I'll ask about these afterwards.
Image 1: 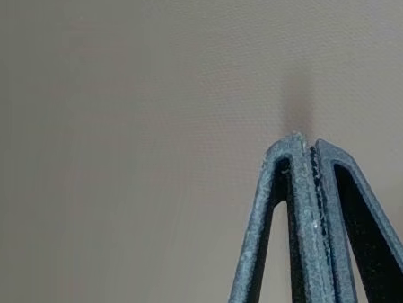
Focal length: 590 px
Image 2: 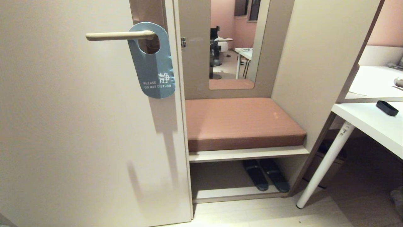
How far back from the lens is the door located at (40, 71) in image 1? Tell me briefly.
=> Roughly 46.3cm from the viewpoint.
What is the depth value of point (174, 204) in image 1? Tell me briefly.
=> It's about 55.1cm away.
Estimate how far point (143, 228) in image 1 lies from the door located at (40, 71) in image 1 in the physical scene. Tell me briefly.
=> About 18.2cm, straight-line.
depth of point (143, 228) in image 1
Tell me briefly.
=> Depth: 56.6cm.
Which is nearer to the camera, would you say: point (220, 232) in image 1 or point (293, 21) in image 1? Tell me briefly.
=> It looks like point (293, 21) in image 1 is nearer.
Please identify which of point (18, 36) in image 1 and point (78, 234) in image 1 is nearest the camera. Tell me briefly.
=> Pretty sure it's point (18, 36) in image 1.
